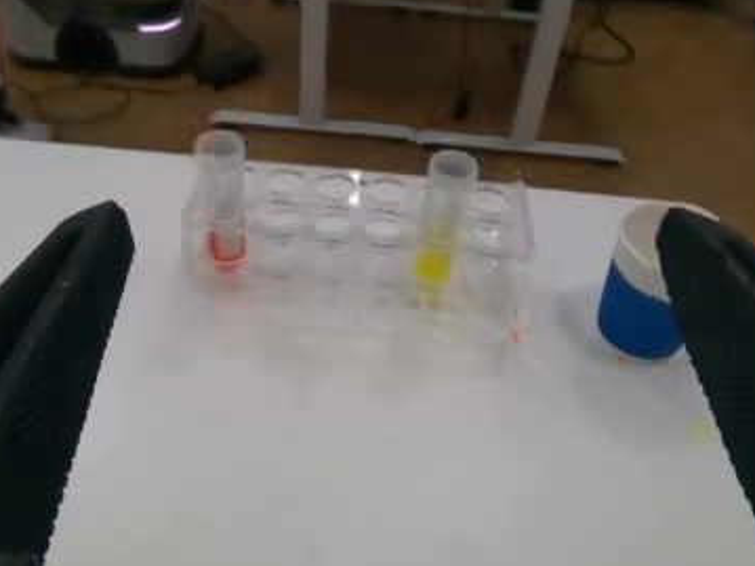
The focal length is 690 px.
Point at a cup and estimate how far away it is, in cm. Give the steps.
Pixel: (636, 322)
Opposite edges: (634, 357), (664, 202)
Size in pixels = √((664 − 634)² + (357 − 202)²) = 158 px
Actual size ≈ 10.7 cm
Depth = focal length × actual size / size in pixels = 690 × 10.7 / 158 = 46.7 cm
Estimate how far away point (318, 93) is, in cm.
188.7
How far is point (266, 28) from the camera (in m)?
2.504
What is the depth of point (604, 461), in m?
0.418
